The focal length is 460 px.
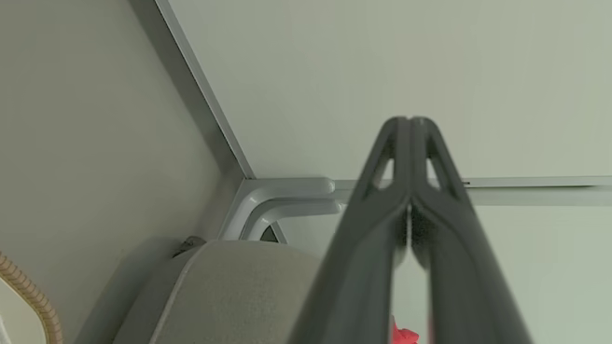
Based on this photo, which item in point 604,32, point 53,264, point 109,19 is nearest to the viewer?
point 604,32

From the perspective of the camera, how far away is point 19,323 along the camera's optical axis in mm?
426

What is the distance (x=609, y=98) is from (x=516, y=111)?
0.140m

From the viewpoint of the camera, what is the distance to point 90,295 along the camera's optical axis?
679 millimetres

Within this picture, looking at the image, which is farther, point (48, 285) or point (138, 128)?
point (138, 128)

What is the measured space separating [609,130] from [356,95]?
0.411 metres

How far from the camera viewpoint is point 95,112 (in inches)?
27.51

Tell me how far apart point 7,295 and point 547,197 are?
0.754 metres

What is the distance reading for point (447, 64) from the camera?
2.105ft

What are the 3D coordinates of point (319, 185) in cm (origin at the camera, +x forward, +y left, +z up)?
(86.9, -2.9, -2.5)

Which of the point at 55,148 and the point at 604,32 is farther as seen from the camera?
the point at 55,148

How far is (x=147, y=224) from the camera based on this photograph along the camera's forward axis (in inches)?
31.20

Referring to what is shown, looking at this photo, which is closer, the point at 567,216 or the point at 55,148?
the point at 55,148

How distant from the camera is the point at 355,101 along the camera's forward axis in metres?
0.724

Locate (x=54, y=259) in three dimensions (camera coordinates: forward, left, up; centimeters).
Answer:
(63.0, 30.8, -10.8)

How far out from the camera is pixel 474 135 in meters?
0.716

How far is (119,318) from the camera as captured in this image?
2.382ft

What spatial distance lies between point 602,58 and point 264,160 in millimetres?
588

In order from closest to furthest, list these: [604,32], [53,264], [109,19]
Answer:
1. [604,32]
2. [53,264]
3. [109,19]

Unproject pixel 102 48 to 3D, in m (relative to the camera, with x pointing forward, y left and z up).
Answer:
(0.715, 0.295, 0.185)

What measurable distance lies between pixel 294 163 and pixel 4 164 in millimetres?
420

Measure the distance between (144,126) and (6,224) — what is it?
26.8cm

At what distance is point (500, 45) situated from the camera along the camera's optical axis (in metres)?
0.599
